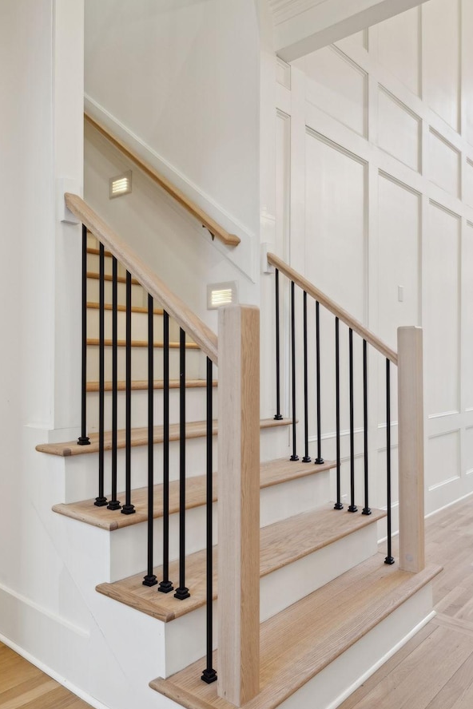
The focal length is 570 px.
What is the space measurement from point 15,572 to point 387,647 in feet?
4.51

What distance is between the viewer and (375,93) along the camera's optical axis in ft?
11.4

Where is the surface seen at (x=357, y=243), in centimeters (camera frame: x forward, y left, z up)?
(335, -71, 65)

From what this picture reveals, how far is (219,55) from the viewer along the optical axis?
2.85 metres

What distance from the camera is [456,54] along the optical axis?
4.55m

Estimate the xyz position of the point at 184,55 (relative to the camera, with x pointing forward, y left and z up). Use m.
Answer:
(3.01, 0.28, 1.58)

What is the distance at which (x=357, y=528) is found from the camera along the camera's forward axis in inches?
90.9

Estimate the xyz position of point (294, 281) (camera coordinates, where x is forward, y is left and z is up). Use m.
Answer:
(2.66, -0.27, 0.34)

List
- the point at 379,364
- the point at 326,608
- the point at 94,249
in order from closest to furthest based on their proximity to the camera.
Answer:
the point at 326,608 → the point at 94,249 → the point at 379,364

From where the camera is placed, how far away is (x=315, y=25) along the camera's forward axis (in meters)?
2.61

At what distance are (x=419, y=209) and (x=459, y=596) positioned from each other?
99.6 inches

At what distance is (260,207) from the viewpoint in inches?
106

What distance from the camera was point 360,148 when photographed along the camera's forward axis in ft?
11.0

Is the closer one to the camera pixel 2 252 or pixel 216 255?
pixel 2 252

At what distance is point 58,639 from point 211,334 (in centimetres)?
119

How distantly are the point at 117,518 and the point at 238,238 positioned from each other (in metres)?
1.52

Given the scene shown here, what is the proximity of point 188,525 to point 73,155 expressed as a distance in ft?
4.46

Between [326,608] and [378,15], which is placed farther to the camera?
[378,15]

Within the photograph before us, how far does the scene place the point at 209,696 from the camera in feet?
4.76

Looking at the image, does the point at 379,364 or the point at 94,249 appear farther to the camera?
the point at 379,364

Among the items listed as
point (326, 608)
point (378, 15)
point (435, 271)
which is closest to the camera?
point (326, 608)

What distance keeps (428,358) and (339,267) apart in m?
1.29

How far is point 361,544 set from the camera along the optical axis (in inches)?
94.4
